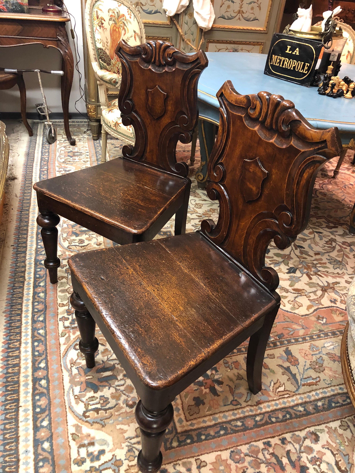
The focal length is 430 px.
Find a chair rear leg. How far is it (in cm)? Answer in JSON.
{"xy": [259, 352], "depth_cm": 118.4}
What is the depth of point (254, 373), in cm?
122.2
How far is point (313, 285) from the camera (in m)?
1.695
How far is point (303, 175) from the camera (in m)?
0.930
